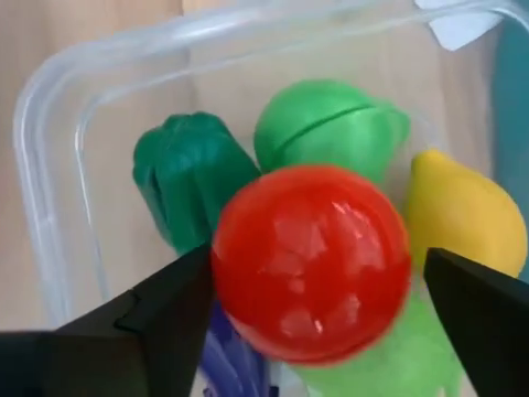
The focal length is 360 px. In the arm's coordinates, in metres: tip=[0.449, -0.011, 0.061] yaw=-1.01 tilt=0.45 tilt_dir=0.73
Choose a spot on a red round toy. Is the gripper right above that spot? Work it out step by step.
Red round toy: at (310, 259)
Spot straight below the gripper: (319, 261)
Error right in the picture ≈ -0.003 m
Error up in the picture ≈ 0.003 m
Picture right, in the arm's axes = (cos(yaw), sin(yaw)) = (cos(-1.01), sin(-1.01)) = (0.532, -0.847)
Picture up, in the arm's axes = (-sin(yaw), cos(yaw)) = (0.847, 0.532)
Move = error right × picture right + error up × picture up = -0.003 × (0.532, -0.847) + 0.003 × (0.847, 0.532) = (0.001, 0.004) m
Target = tip + move = (0.449, -0.011) + (0.001, 0.004) = (0.450, -0.007) m
Length of the move = √(0.001² + 0.004²) = 0.004 m
Lined up (within 0.02 m)? 0.004 < 0.02, so yes
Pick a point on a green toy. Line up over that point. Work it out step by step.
Green toy: at (183, 176)
Spot straight below the gripper: (319, 261)
Error right in the picture ≈ -0.041 m
Error up in the picture ≈ 0.026 m
Picture right, in the arm's axes = (cos(yaw), sin(yaw)) = (cos(-1.01), sin(-1.01)) = (0.532, -0.847)
Picture up, in the arm's axes = (-sin(yaw), cos(yaw)) = (0.847, 0.532)
Move = error right × picture right + error up × picture up = -0.041 × (0.532, -0.847) + 0.026 × (0.847, 0.532) = (0.000, 0.049) m
Target = tip + move = (0.449, -0.011) + (0.000, 0.049) = (0.449, 0.038) m
Length of the move = √(0.000² + 0.049²) = 0.049 m
Lined up before moving (within 0.02 m)? 0.049 ≥ 0.02, so no
